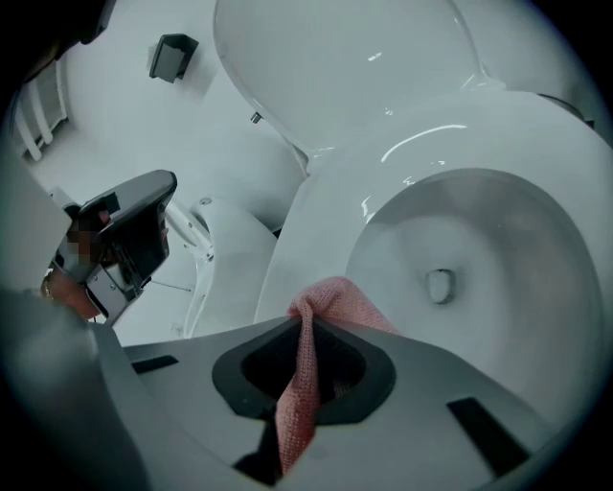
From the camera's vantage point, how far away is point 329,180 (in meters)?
0.178

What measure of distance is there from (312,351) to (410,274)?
10.19 inches

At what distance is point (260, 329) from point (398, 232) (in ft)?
0.880

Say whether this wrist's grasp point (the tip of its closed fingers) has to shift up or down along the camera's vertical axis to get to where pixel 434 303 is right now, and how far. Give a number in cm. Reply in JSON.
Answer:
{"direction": "down", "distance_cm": 7.3}

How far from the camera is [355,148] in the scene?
0.188 m

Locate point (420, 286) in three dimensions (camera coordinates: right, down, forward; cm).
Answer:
(23.8, 8.7, 25.5)

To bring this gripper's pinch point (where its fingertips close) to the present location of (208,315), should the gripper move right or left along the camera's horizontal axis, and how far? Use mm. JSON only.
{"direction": "left", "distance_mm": 338}

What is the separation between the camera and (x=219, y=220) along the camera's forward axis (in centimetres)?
51.6

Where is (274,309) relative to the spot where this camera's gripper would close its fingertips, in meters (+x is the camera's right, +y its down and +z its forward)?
(-0.024, 0.007, 0.020)

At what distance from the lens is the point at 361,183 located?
0.523ft

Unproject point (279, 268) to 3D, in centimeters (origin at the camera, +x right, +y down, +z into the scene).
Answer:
(-3.0, 2.5, 14.6)

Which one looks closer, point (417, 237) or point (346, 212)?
point (346, 212)

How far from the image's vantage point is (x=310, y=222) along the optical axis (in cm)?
16.3

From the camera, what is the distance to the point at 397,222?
235 millimetres

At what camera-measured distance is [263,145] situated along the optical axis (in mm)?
531

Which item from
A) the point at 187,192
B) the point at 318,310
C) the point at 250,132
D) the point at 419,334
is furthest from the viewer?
the point at 187,192

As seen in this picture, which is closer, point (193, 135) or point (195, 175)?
point (193, 135)

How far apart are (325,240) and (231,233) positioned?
0.508 m

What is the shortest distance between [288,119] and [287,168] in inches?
17.24

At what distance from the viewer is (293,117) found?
0.201 meters

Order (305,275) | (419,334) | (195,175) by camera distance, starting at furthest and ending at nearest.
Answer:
(195,175) → (419,334) → (305,275)

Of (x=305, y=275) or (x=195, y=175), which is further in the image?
(x=195, y=175)

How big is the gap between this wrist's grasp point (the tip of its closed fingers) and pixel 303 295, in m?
0.014

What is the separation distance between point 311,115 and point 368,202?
182 mm

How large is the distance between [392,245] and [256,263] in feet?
1.720

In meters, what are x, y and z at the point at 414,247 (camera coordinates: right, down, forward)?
(0.208, 0.006, 0.248)

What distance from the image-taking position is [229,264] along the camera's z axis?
504 mm
